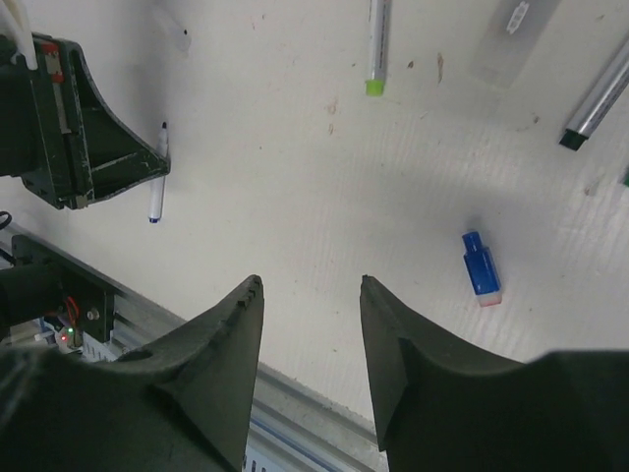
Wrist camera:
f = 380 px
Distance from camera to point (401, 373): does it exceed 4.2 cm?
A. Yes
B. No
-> A
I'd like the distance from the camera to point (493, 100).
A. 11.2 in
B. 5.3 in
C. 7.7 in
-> C
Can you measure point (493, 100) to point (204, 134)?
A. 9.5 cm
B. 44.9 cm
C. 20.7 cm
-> C
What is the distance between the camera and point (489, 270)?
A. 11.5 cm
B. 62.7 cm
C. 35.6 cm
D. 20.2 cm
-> D
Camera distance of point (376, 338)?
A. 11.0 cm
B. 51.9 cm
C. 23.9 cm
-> A
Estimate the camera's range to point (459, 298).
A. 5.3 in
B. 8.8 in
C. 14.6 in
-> B
